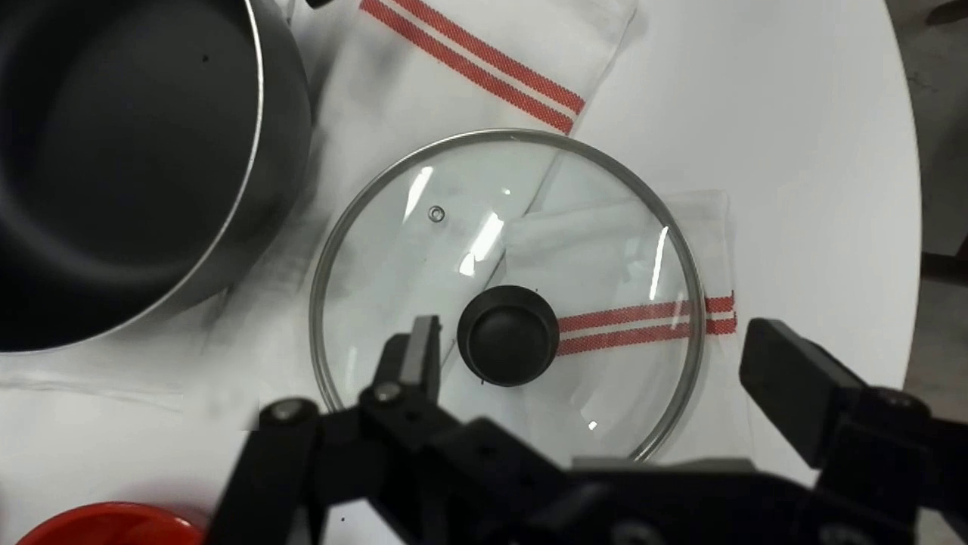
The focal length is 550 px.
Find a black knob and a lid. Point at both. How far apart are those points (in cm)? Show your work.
Black knob: at (509, 322), depth ≈ 30.2 cm
Lid: at (509, 235), depth ≈ 35.8 cm
Offset across the image ≈ 5.1 cm
Depth offset = 35.8 − 30.2 = 5.6 cm
Straight-line distance = √(offset across the image² + depth offset²) = √(5.1² + 5.6²) = 7.6 cm
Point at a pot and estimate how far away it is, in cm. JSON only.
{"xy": [156, 116], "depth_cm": 35.5}
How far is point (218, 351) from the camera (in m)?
0.364
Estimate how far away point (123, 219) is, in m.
0.359
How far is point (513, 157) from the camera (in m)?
0.356
